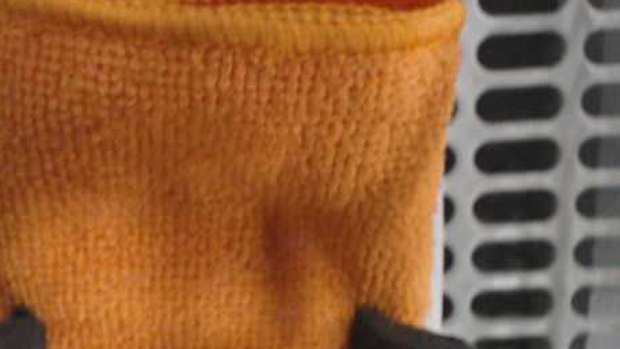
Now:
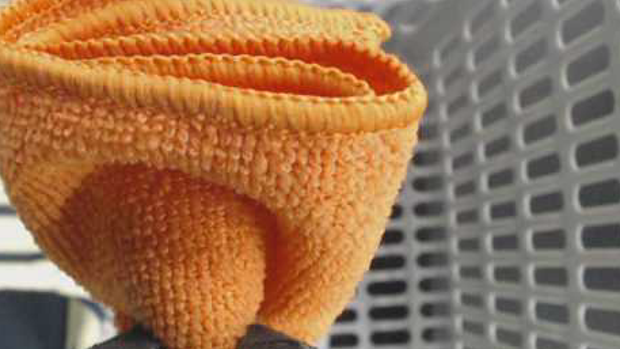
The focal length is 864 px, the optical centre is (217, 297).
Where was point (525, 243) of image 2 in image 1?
out of view
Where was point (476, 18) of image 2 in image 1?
out of view
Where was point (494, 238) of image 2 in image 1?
out of view
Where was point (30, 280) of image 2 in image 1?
out of view
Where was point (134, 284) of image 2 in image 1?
moved
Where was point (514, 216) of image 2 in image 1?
out of view
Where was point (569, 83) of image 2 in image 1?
out of view
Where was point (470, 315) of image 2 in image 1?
out of view
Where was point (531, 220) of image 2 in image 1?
out of view
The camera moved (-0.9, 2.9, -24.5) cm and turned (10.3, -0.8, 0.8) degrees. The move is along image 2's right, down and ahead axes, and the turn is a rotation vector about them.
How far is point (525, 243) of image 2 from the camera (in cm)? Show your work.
In image 1: out of view, so can't triangulate
Depth by eye ≈ 37.6 cm
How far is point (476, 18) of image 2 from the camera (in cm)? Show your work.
In image 1: out of view, so can't triangulate
Depth by eye ≈ 39.5 cm
